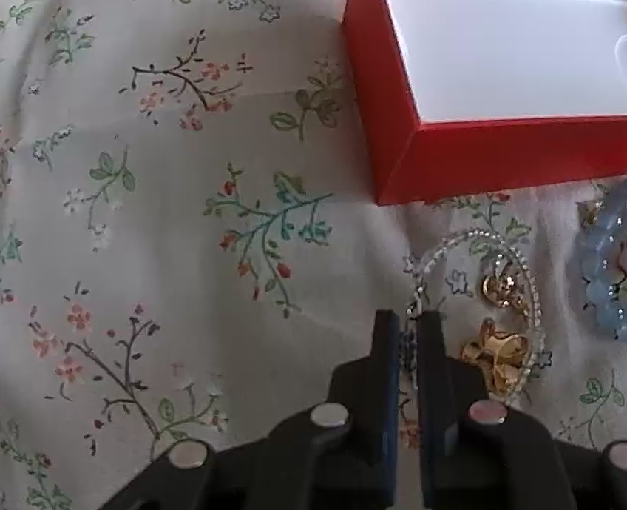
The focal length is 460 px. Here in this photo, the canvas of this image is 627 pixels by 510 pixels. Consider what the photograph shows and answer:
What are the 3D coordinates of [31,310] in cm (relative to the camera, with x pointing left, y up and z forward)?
(11.6, -2.5, 15.8)

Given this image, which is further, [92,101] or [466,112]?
[92,101]

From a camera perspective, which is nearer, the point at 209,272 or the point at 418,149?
the point at 418,149

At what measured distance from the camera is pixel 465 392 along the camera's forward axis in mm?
85

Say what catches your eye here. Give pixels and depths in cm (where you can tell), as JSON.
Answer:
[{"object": "clear bead bracelet", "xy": [515, 263]}, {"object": "pale blue bead bracelet", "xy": [623, 293]}, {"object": "open red box", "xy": [541, 159], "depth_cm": 14.6}]

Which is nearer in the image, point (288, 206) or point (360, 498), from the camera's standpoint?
point (360, 498)

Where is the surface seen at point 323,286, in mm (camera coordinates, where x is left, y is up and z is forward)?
(-3, -11, 159)

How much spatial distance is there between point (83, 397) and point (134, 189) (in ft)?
0.27

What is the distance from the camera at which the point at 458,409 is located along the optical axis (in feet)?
0.26

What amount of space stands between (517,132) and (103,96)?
0.17m

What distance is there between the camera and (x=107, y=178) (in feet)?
0.56

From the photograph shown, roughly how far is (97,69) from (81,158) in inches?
1.75

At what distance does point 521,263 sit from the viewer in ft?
0.54

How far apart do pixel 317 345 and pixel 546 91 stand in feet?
0.41

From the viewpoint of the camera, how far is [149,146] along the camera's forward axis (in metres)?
0.17

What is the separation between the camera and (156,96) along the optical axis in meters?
0.17

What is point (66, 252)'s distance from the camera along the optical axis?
16.4 centimetres

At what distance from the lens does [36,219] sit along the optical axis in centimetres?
16.8
